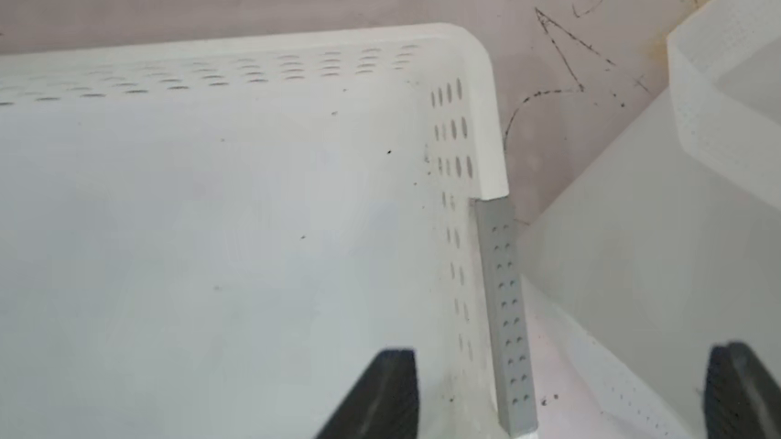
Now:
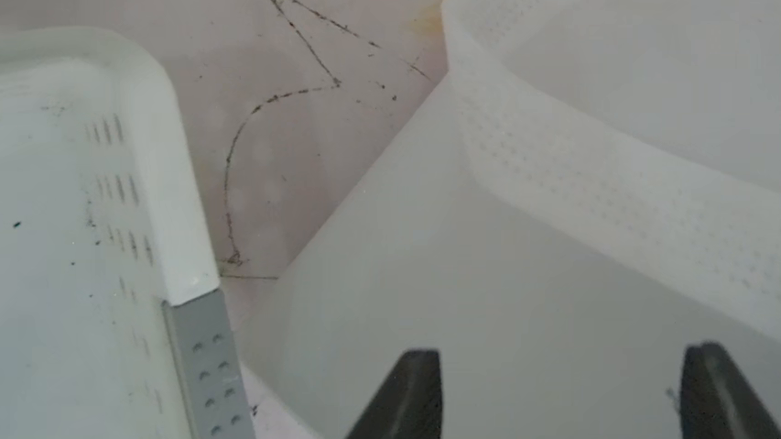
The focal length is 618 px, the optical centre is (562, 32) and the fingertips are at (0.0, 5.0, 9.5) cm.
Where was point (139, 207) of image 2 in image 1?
[467, 139]
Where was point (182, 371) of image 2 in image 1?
[485, 243]
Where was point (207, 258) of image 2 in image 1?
[503, 177]
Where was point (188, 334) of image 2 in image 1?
[489, 221]
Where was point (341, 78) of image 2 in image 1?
[585, 85]
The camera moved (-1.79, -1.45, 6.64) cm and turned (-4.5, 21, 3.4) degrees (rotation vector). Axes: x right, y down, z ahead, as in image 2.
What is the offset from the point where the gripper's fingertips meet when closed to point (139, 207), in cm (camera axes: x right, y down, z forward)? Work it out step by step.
In image 1: (467, 139)
Lens distortion: small
Without the rotation = (467, 139) rotated by (4.5, -21, -3.4) degrees = (218, 113)
Disparity in y = 113 - 207 = -94 px
Pixels from centre = 113 - 32 = 81 px
Depth = (focal length * move down - pixels from centre * move ahead) / disparity = (618 * (-1.45) - 81 * 6.64) / (-94) = (-896.1 - 537.84) / (-94) = -1433.94 / (-94) = 15.3 cm
Right of the camera ~ -10.5 cm
Down from the camera ~ 4.0 cm
From the fingertips = (right, down, depth) - fingertips = (-10.5, 4.0, 15.3) - (0.0, 5.0, 9.5) = (-10.5, -1.0, 5.8) cm
If I closed now, would that point be between the fingertips? no
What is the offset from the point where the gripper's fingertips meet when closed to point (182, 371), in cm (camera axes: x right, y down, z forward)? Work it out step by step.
In image 1: (485, 243)
Lens distortion: small
Without the rotation = (485, 243) rotated by (4.5, -21, -3.4) degrees = (251, 223)
Disparity in y = 223 - 371 = -148 px
Pixels from centre = 223 - 32 = 191 px
Depth = (focal length * move down - pixels from centre * move ahead) / disparity = (618 * (-1.45) - 191 * 6.64) / (-148) = (-896.1 - 1268.24) / (-148) = -2164.34 / (-148) = 14.6 cm
Right of the camera ~ -9.0 cm
Down from the camera ~ 7.5 cm
From the fingertips = (right, down, depth) - fingertips = (-9.0, 7.5, 14.6) - (0.0, 5.0, 9.5) = (-9.0, 2.5, 5.1) cm
If I closed now, would that point be between the fingertips? no
